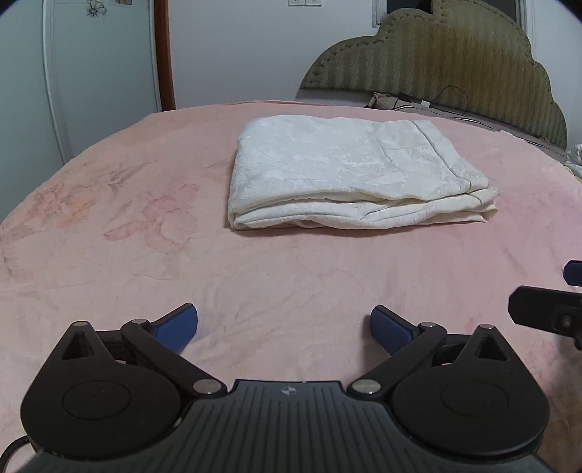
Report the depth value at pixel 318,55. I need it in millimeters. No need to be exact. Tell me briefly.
Approximately 1172 millimetres.
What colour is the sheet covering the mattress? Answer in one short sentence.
The sheet is pink.
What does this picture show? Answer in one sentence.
A black gripper is held over a bed with a pink sheet, a folded white cloth item lying on it and an olive headboard behind.
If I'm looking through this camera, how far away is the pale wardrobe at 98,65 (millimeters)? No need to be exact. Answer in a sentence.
The pale wardrobe at 98,65 sits about 683 millimetres away.
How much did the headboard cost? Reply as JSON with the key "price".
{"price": "can't tell from the photo"}
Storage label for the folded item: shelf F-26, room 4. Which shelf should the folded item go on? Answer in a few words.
Shelf F-26
